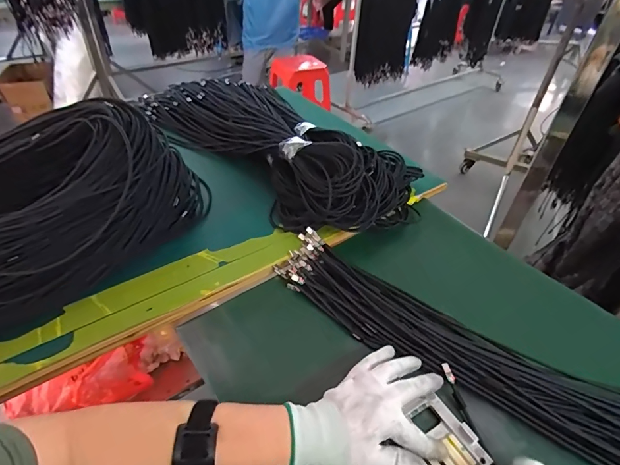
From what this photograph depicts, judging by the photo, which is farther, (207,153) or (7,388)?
(207,153)

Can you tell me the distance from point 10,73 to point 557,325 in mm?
2691

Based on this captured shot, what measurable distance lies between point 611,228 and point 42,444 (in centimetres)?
98.9

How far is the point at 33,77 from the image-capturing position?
2.097m

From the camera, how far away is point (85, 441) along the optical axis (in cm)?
31.4

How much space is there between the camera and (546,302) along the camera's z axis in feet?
2.032

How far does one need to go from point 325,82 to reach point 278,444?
7.141 ft

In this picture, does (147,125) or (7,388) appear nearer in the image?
(7,388)

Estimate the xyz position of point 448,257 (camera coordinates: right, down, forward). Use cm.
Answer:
(24.6, 4.5, 66.8)

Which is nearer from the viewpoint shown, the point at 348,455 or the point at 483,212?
the point at 348,455

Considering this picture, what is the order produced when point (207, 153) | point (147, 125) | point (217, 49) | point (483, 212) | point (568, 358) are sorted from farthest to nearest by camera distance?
point (217, 49) → point (483, 212) → point (207, 153) → point (568, 358) → point (147, 125)

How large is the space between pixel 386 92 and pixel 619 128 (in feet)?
5.546

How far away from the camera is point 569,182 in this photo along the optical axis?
5.029ft

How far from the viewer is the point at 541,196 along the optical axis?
164.0cm

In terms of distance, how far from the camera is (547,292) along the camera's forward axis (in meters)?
0.618

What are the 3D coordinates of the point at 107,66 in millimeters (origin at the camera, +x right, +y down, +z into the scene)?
(-1074, -880, 1991)

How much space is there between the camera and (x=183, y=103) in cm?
85.9

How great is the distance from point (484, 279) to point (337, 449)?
17.32 inches

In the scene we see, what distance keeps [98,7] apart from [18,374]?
7.015 ft

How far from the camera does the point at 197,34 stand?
2.257 metres

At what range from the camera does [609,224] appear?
783mm

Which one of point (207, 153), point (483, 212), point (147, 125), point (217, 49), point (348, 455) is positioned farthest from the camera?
point (217, 49)

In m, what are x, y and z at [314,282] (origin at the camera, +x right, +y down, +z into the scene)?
(0.007, 0.073, 0.541)
